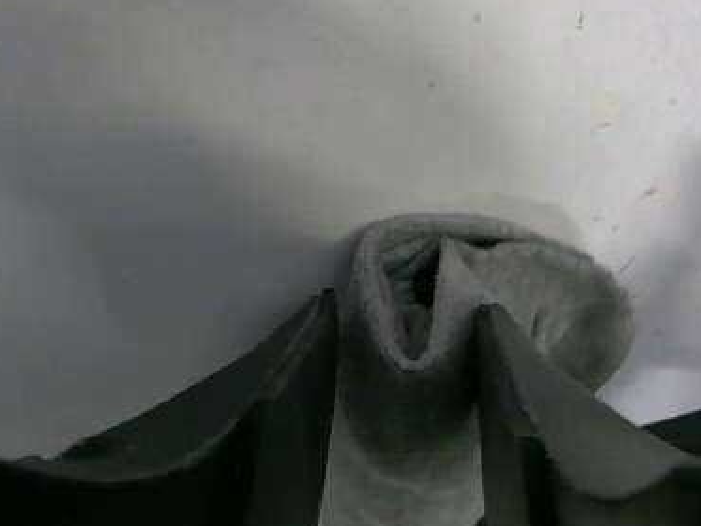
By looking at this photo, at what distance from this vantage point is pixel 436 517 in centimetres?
16.6

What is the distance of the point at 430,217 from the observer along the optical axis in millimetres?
172

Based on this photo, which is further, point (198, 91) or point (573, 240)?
point (573, 240)

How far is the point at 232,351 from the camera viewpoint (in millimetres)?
158

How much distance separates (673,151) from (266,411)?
18.4 cm

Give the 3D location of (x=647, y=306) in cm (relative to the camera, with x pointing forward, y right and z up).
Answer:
(26.4, 11.0, -1.6)

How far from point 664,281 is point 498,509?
18.5cm

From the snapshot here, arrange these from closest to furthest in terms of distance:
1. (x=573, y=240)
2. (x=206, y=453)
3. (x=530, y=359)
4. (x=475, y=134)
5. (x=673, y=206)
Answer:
1. (x=206, y=453)
2. (x=530, y=359)
3. (x=475, y=134)
4. (x=573, y=240)
5. (x=673, y=206)

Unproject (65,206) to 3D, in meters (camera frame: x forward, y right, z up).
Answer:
(0.124, -0.045, 0.009)

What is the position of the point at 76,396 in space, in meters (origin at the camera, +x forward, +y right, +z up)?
(0.142, -0.050, -0.024)

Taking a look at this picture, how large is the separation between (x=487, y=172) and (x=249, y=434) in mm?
110

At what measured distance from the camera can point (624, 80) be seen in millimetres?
195

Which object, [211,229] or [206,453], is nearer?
[206,453]

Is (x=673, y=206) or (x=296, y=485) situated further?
(x=673, y=206)

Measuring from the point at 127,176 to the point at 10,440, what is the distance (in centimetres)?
5.2

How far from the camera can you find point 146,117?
0.408 ft

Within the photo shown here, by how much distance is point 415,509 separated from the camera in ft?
0.535

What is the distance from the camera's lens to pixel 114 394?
0.146m

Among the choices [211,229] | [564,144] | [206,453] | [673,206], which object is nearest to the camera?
[206,453]

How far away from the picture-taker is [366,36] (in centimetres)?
14.1

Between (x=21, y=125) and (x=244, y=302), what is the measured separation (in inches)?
2.21

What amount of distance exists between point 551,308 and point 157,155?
0.373 feet

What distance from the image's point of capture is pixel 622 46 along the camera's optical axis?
18.8 cm
